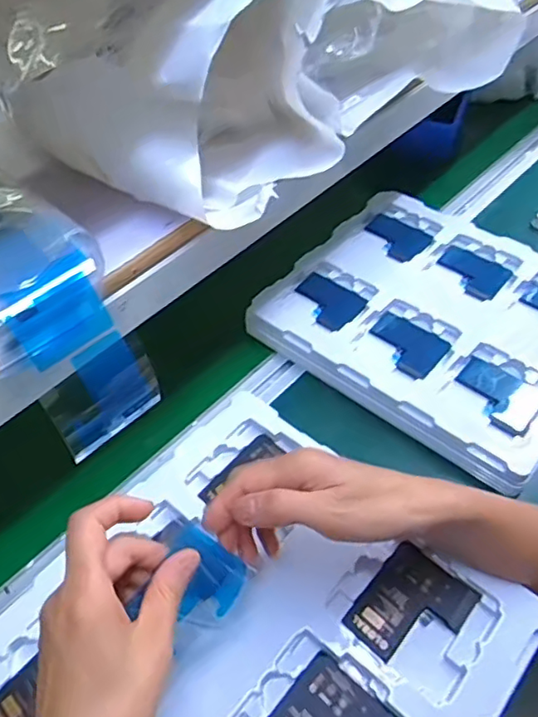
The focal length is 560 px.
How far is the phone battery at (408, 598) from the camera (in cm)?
39.0
